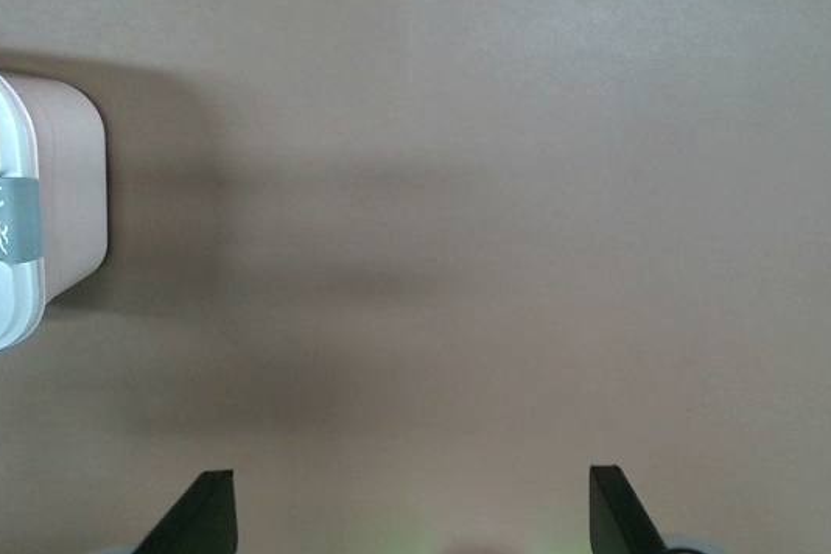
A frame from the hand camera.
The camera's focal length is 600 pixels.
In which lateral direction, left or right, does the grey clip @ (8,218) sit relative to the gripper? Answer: left
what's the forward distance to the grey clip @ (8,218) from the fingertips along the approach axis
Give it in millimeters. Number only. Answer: 285
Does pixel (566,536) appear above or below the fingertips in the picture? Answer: below
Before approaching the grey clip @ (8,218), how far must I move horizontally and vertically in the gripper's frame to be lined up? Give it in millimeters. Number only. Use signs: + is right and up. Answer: -313, 57
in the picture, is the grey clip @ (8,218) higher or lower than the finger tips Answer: higher
